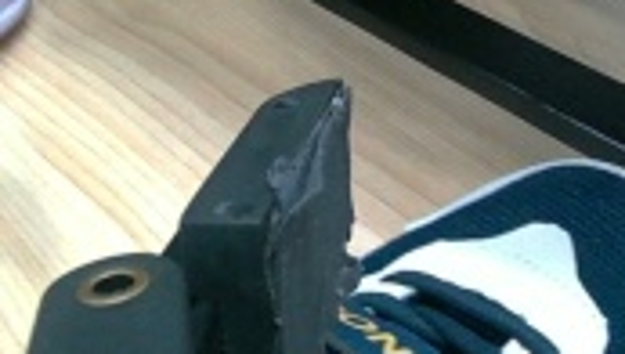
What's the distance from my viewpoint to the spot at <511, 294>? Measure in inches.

It's roughly 6.8 in from the lens.

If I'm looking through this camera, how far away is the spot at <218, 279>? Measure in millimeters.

About 75 mm.

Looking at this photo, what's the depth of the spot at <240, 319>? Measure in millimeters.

Looks like 76 mm.

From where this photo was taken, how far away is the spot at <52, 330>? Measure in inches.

Depth: 2.7 in.

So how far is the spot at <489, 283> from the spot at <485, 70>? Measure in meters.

About 0.133 m.

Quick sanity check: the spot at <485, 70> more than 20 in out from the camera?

Nope

